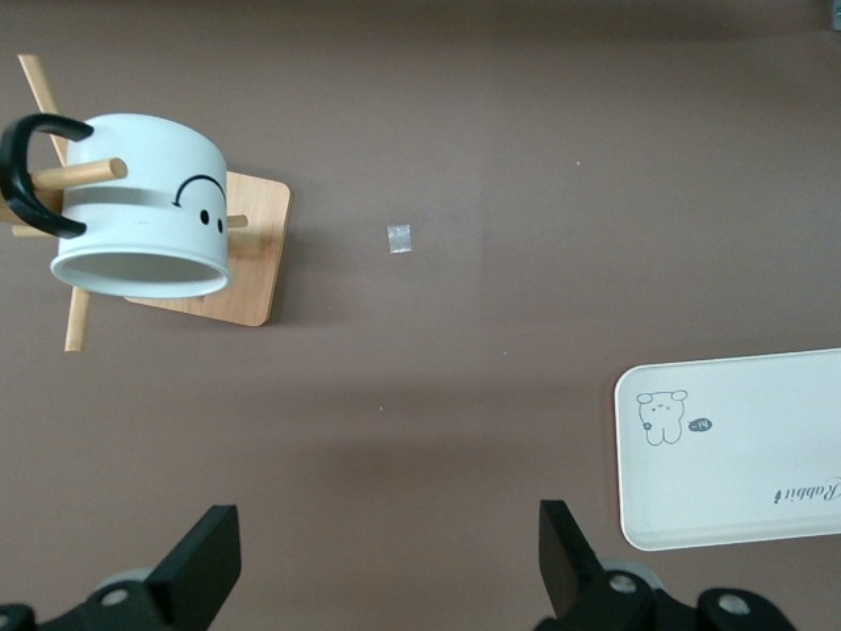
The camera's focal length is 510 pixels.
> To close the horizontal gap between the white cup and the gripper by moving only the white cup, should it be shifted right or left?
right
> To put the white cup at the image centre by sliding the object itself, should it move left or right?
right
